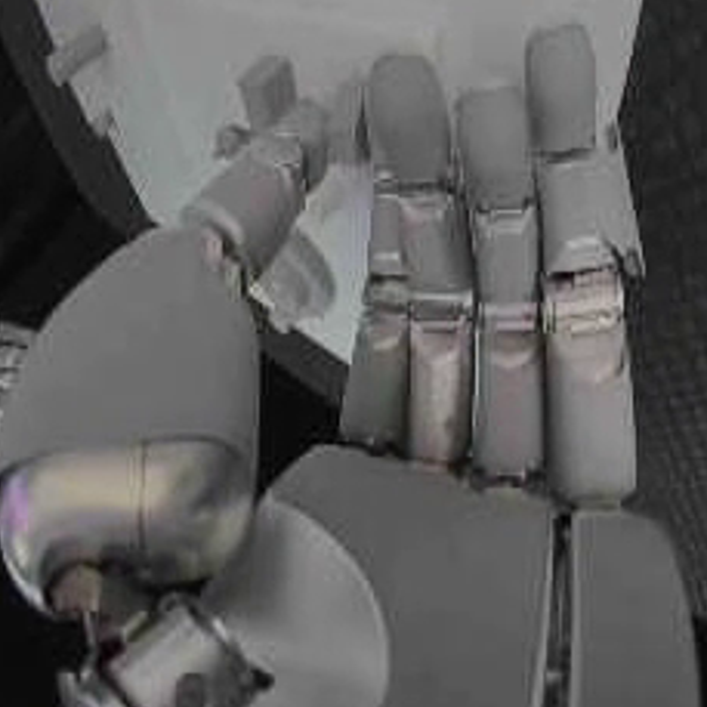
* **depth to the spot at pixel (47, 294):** 101.6 cm
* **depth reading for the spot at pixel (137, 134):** 25.8 cm
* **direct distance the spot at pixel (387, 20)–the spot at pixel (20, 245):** 138.2 cm
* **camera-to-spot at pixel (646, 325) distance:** 14.2 cm
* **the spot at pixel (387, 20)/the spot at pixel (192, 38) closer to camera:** the spot at pixel (387, 20)
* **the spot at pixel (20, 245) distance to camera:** 102.0 cm
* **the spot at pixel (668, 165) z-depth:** 9.8 cm
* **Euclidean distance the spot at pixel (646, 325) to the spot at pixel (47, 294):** 132.1 cm
